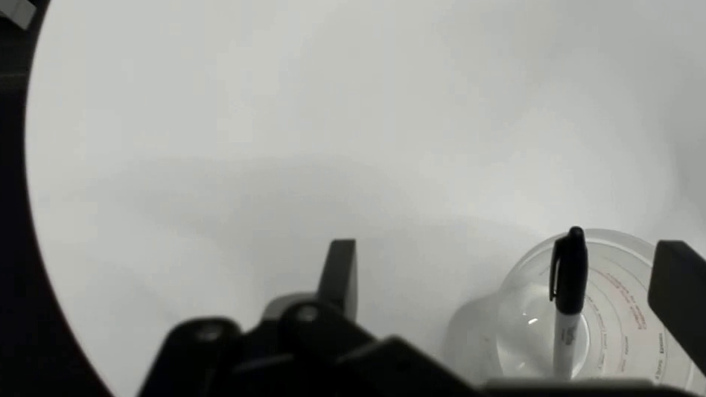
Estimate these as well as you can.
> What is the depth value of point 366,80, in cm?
37.0 cm
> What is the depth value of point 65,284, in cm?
34.9 cm
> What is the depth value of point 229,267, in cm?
34.7 cm
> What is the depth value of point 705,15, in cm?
36.2 cm
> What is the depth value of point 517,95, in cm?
36.0 cm
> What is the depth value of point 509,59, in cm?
36.6 cm
